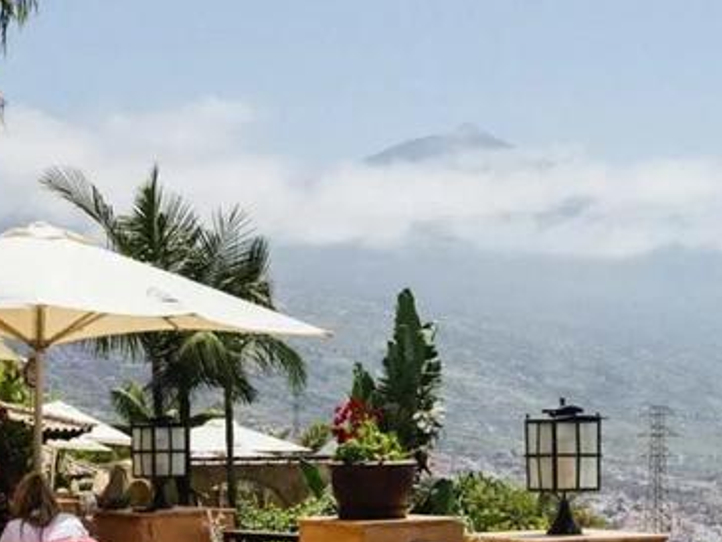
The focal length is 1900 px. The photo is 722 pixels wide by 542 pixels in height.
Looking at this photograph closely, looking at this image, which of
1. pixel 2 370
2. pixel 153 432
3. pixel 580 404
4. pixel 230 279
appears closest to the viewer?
pixel 580 404

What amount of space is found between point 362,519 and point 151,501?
2.59 metres

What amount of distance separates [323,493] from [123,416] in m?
24.1

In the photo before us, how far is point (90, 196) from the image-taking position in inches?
1356

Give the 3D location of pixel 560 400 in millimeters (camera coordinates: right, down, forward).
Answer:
(970, 630, 9174)

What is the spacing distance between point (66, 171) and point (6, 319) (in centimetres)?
2480

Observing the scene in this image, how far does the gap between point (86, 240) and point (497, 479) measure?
21762 mm

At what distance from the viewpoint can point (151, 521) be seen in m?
11.9

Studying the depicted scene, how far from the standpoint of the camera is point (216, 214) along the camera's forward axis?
3598cm

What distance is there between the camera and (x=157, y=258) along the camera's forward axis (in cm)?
3277

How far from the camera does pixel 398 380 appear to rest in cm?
3364

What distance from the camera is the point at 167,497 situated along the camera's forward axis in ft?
40.9

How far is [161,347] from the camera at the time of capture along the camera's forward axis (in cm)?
3375

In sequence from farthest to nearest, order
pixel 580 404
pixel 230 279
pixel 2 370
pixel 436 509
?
1. pixel 230 279
2. pixel 436 509
3. pixel 2 370
4. pixel 580 404

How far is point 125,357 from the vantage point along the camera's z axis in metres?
36.4

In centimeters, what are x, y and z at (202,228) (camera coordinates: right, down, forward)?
(-290, -78, 3524)

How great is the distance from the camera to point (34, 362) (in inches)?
412

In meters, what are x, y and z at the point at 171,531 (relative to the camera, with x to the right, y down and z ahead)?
(-1.18, 1.62, 11.92)

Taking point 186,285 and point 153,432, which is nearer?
point 186,285

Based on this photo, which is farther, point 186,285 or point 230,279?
point 230,279

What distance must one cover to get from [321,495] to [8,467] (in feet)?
30.9

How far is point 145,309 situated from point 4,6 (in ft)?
54.0

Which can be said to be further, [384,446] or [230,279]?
[230,279]
